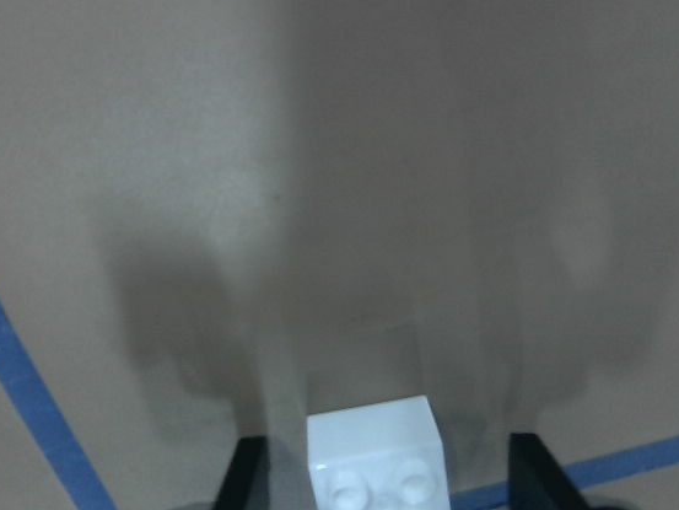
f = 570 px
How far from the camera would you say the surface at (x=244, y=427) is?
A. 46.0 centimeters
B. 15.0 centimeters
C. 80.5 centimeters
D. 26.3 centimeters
B
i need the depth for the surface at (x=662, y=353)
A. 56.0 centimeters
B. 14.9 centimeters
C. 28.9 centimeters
B
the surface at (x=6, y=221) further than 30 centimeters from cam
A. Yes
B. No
B
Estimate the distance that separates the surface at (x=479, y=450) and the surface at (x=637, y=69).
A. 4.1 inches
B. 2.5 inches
A
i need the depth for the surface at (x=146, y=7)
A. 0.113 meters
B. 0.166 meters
A
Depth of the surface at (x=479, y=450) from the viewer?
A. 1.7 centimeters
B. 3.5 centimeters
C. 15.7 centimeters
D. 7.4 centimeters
C
